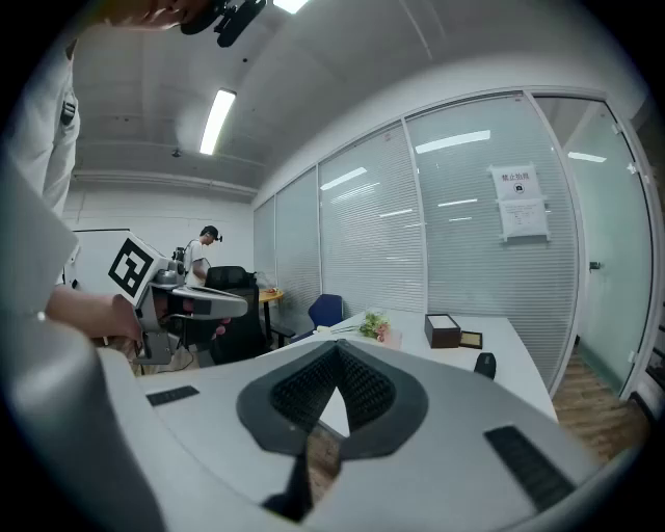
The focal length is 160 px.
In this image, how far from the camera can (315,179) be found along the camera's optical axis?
5.830ft

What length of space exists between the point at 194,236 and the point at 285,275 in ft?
6.880

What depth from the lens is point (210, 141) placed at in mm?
1482

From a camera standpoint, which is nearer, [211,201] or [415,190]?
[415,190]

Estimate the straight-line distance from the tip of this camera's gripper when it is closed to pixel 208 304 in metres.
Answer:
0.163

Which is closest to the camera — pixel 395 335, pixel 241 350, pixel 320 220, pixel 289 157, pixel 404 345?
pixel 395 335

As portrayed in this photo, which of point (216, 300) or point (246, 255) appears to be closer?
point (216, 300)

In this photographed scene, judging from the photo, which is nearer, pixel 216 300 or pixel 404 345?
pixel 216 300

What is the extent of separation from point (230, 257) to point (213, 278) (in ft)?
7.524

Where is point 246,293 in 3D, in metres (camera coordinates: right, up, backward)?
(-0.745, -0.241, -1.178)

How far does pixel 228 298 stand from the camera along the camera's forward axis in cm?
18.0

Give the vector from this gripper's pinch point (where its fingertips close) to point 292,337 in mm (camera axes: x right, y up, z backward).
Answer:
(-324, -484, -967)

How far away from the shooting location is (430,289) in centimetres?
101.7

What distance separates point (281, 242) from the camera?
2363 millimetres

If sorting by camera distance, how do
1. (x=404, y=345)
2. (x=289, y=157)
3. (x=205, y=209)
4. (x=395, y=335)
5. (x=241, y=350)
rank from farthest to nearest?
1. (x=205, y=209)
2. (x=289, y=157)
3. (x=241, y=350)
4. (x=404, y=345)
5. (x=395, y=335)

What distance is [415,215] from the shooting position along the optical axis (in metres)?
1.067

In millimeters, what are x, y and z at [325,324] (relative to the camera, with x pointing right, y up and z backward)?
(-116, -594, -1483)

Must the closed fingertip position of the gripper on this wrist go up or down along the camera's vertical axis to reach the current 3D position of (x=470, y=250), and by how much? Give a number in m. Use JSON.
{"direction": "up", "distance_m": 0.138}

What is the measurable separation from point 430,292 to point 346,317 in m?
0.832

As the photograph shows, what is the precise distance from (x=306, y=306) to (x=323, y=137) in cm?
216.0

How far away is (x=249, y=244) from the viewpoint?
10.489 ft

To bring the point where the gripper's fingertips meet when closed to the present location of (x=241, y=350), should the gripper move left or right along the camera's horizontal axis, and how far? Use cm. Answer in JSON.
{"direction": "left", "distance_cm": 73.3}

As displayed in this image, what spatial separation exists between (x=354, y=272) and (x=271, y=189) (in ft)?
7.309

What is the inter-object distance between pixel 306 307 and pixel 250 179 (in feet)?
9.894

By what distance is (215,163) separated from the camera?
2.389 meters

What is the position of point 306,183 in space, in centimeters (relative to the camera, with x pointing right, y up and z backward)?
(-41.2, 105.5, -190.3)

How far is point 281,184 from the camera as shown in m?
2.310
